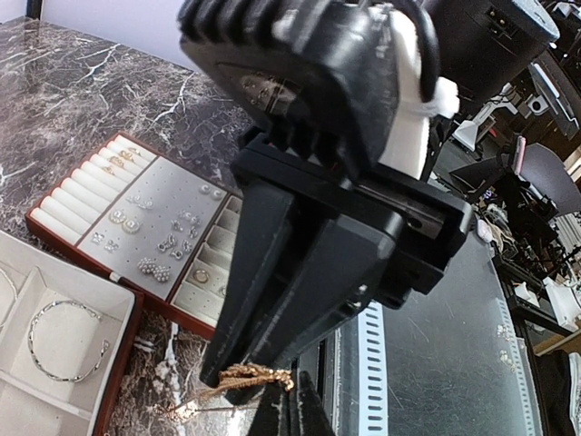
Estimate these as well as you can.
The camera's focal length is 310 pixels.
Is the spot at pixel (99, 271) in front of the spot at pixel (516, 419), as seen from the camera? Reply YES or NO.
YES
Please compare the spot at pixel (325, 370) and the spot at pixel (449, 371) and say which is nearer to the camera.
the spot at pixel (325, 370)
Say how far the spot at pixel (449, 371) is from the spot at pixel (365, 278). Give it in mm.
357 millimeters
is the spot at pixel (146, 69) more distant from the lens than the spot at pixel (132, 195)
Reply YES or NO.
YES
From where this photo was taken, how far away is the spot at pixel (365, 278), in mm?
96 millimeters
